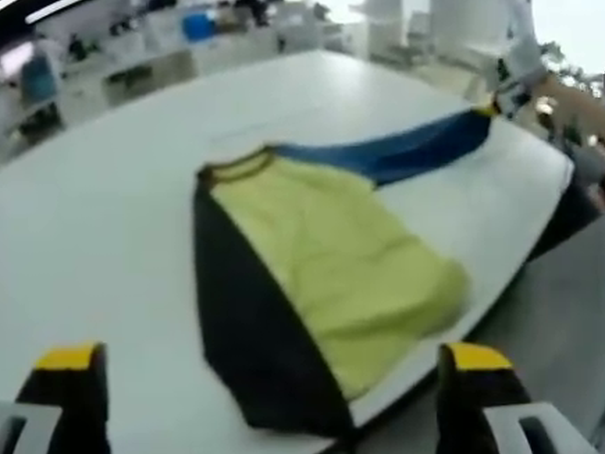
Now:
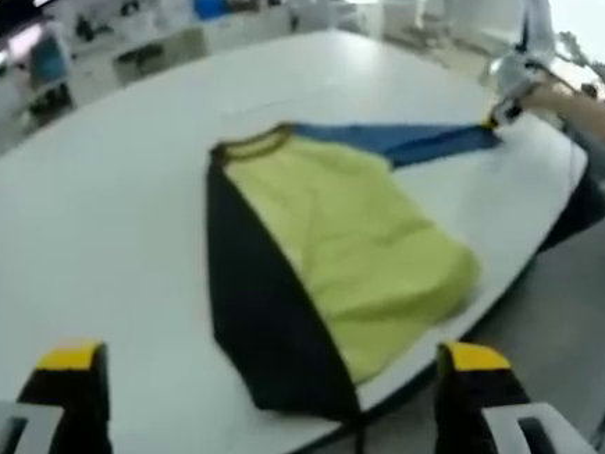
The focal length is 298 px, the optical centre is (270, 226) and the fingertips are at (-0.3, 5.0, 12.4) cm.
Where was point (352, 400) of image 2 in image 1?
[345, 416]
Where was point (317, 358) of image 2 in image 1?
[308, 375]
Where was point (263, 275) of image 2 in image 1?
[251, 294]
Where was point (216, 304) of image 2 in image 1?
[205, 323]
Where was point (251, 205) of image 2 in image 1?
[237, 226]
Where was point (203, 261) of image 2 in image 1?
[192, 281]
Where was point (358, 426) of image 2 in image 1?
[349, 444]
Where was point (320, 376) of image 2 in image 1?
[312, 393]
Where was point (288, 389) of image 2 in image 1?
[280, 406]
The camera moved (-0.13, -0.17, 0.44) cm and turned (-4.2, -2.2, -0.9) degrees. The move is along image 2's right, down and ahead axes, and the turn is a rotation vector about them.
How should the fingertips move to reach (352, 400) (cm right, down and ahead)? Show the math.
In image 1: (345, 416)
Lens distortion: too large to triangulate
Depth by eye ~ 22.3 cm
Right of the camera ~ 7.2 cm
Down from the camera ~ 15.4 cm
From the fingertips = (right, down, depth) - fingertips = (7.2, 15.4, 22.3) - (-0.3, 5.0, 12.4) = (7.5, 10.4, 9.9) cm
Would closing now pinch that exact spot? no
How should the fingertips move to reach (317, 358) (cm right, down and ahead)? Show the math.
In image 1: (308, 375)
Lens distortion: too large to triangulate
Depth by eye ~ 24.3 cm
Right of the camera ~ 4.2 cm
Down from the camera ~ 11.7 cm
From the fingertips = (right, down, depth) - fingertips = (4.2, 11.7, 24.3) - (-0.3, 5.0, 12.4) = (4.5, 6.7, 11.9) cm
Would closing now pinch that exact spot? no
